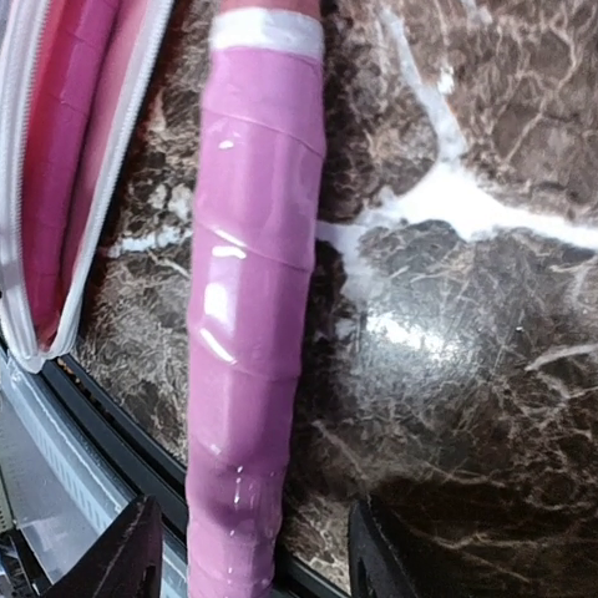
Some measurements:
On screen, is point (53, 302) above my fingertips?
yes
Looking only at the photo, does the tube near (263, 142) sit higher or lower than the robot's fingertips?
higher
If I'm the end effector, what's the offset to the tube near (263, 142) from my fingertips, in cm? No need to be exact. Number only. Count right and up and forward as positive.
[0, 8, 2]
